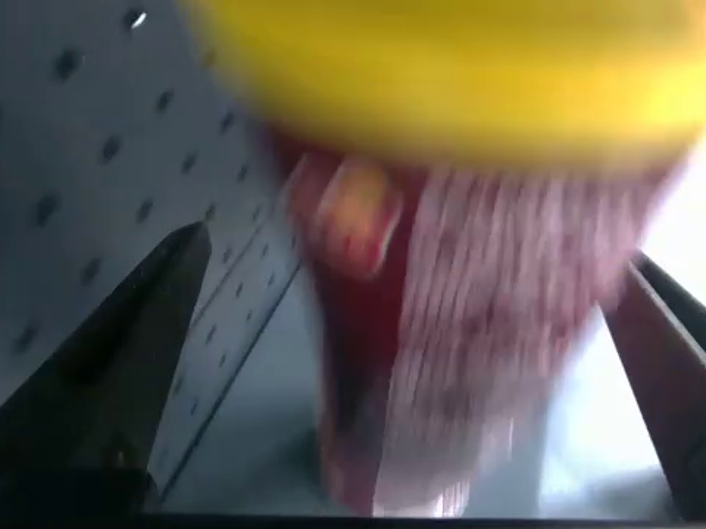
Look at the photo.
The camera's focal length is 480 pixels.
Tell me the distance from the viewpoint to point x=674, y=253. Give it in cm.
roughly 29.7 centimeters
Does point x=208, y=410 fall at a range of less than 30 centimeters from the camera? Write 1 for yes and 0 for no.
1
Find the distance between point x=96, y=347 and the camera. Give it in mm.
roughly 84 millimeters
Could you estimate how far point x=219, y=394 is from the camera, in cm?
roughly 23.5 centimeters
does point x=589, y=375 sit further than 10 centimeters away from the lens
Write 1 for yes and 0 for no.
1
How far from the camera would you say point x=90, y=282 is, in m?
roughly 0.145 meters
